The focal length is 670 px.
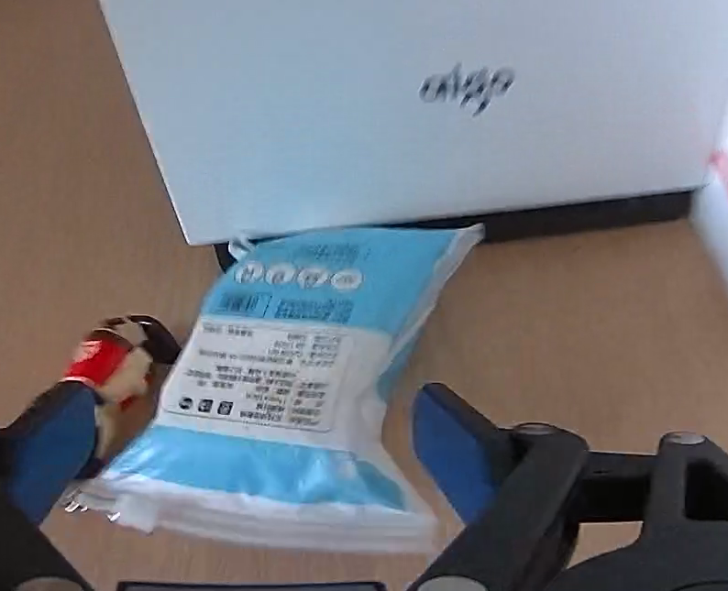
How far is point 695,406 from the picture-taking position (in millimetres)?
212

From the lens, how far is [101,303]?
247 millimetres

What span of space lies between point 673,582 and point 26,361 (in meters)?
0.230

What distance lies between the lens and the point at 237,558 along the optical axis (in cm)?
18.8

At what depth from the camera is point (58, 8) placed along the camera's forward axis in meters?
0.411

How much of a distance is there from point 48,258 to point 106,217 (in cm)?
3.1

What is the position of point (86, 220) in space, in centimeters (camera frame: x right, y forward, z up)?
(-11.8, 27.5, 3.2)

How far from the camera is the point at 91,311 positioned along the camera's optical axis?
9.64 inches

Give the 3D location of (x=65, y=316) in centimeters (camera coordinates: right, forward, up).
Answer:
(-11.3, 24.4, -0.9)

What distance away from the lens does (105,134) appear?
12.43 inches

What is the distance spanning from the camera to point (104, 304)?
24.7 cm

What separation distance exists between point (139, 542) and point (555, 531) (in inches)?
5.97

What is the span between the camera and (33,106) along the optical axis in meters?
0.333

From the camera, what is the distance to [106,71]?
1.157 feet

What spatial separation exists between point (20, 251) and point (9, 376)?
0.064m

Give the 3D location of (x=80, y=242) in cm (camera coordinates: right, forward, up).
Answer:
(-11.8, 26.8, 2.1)
